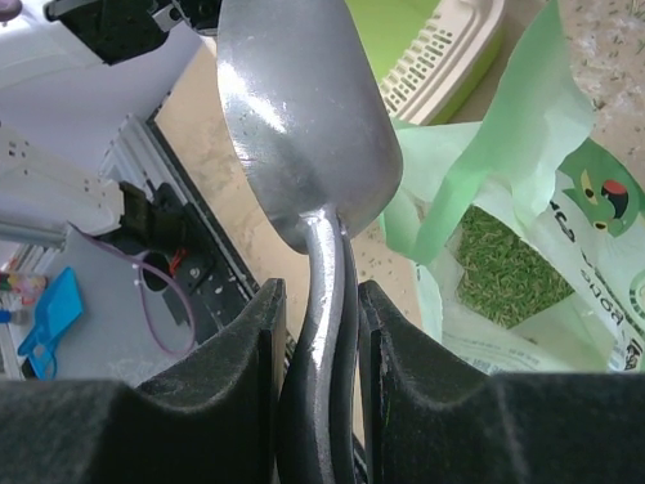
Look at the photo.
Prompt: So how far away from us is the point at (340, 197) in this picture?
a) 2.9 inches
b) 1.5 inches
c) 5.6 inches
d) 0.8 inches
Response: c

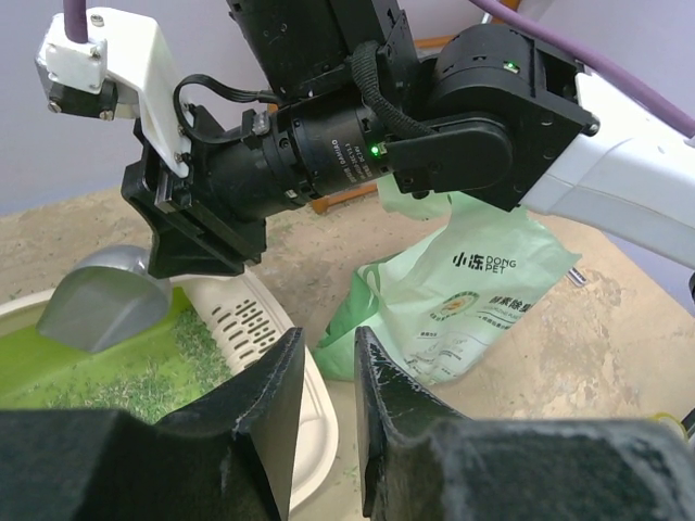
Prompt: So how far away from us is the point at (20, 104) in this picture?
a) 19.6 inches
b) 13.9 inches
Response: a

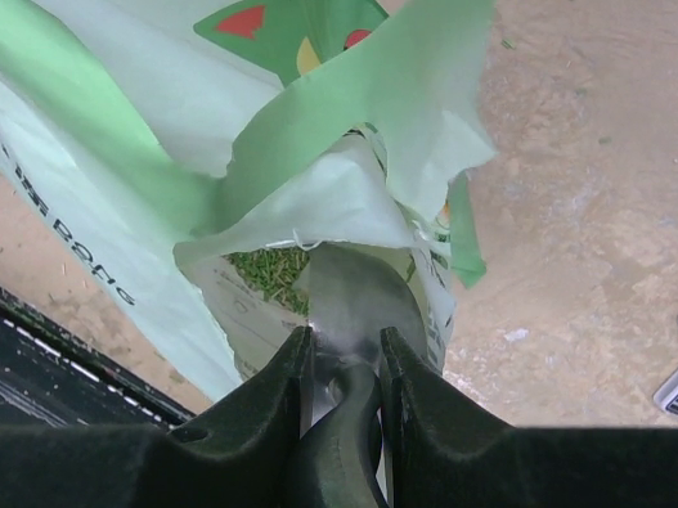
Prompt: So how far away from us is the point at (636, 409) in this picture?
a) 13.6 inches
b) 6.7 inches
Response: a

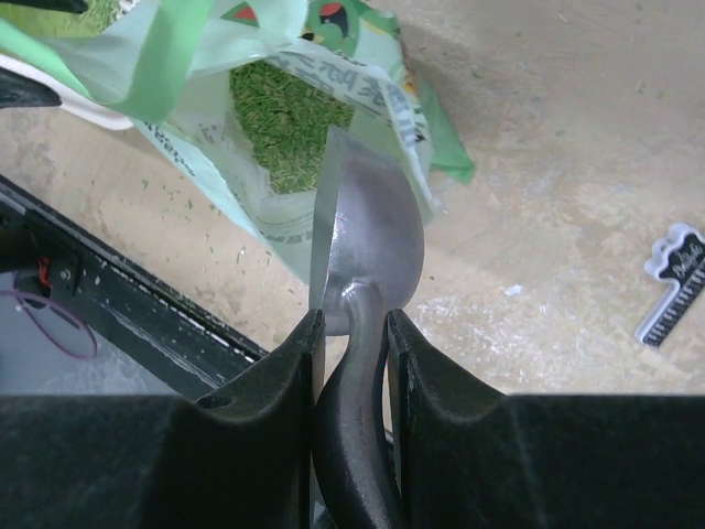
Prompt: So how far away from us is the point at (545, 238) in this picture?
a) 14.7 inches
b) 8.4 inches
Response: a

